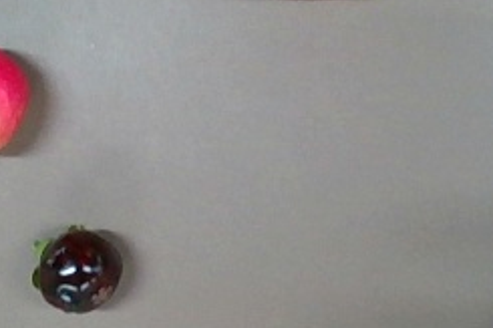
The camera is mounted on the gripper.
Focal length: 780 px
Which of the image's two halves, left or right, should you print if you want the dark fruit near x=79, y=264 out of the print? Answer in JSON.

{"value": "right"}

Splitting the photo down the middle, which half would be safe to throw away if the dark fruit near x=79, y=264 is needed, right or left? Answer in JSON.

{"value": "right"}

